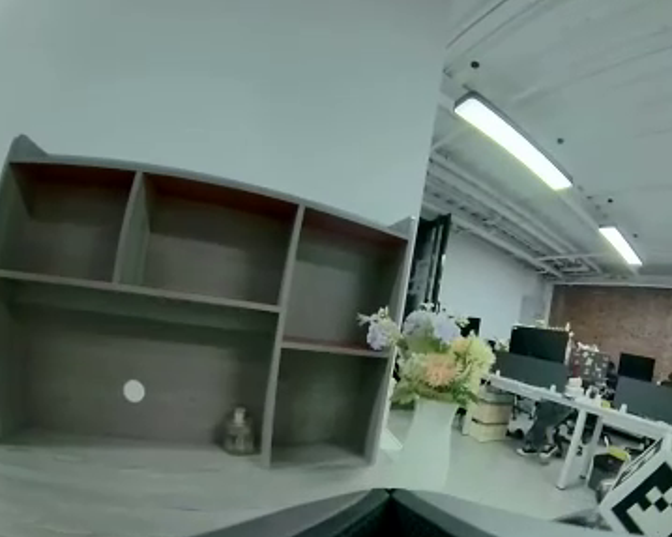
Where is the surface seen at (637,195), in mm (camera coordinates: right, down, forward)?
(3010, -1025, 2040)

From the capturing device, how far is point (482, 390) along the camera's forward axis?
2.616 metres

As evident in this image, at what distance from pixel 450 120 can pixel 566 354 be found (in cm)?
223.5

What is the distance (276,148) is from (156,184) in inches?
11.39

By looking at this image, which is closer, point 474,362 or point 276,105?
point 474,362

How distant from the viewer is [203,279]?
0.619m

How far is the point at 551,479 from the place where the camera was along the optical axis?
1.427 metres

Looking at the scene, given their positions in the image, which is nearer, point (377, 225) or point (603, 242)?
point (377, 225)

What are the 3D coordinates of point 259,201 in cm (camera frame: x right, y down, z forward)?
(-15.3, -13.7, 59.0)

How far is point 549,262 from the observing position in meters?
4.267

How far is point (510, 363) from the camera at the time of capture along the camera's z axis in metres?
2.288

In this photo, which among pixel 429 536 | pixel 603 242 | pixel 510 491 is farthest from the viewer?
pixel 603 242

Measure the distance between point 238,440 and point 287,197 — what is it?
20.48 inches

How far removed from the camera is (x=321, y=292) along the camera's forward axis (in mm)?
698

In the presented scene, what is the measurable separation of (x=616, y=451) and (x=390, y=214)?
282.7 centimetres

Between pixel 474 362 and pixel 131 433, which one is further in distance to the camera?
pixel 131 433

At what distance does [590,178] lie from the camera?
2.255 meters

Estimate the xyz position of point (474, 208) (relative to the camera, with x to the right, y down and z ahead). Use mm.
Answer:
(1859, -906, 3707)

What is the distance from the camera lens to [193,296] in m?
0.495

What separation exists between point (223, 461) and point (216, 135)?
2.388ft

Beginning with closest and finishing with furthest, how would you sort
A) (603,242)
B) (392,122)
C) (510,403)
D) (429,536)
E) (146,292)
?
(429,536), (146,292), (392,122), (510,403), (603,242)

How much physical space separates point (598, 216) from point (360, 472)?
3984 millimetres

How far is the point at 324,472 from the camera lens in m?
0.499
